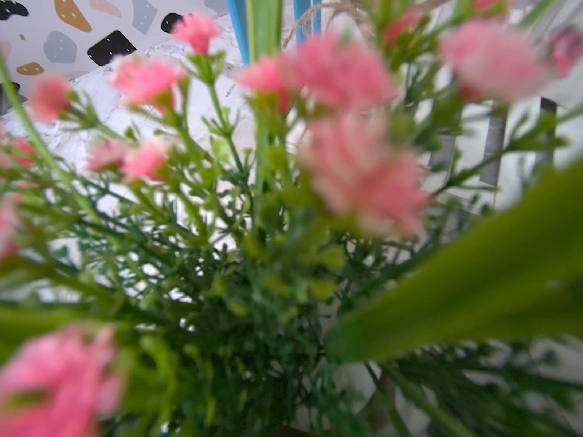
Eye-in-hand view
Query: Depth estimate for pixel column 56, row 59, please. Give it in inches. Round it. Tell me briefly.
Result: Estimated at 13 inches.
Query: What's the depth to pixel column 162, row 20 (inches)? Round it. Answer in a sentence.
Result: It's 13 inches away.
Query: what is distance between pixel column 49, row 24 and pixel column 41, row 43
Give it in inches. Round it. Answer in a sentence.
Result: I'd say 1 inch.
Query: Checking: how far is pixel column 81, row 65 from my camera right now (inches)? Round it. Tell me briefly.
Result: About 13 inches.
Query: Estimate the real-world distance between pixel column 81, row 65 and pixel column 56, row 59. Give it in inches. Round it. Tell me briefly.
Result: approx 1 inch
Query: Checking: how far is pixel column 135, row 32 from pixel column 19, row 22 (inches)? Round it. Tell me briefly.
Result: Straight line: 5 inches.
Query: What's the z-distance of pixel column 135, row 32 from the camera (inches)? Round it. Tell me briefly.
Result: Depth: 13 inches.
